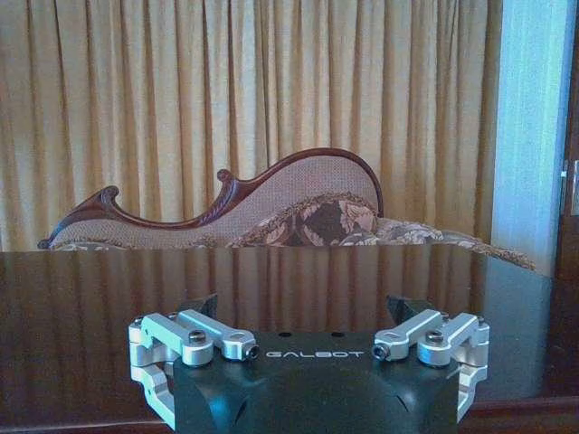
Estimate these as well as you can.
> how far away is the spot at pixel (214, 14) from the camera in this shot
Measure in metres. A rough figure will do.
2.2 m
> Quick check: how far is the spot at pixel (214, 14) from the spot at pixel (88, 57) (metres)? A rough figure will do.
0.8 m
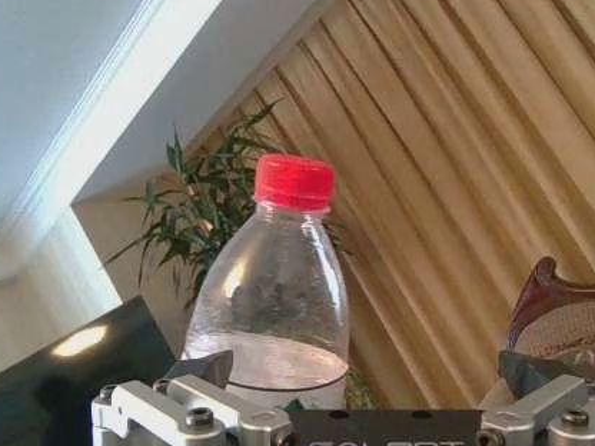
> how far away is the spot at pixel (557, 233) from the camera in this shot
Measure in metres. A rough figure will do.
2.2 m
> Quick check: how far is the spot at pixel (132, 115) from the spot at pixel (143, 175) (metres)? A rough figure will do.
0.7 m
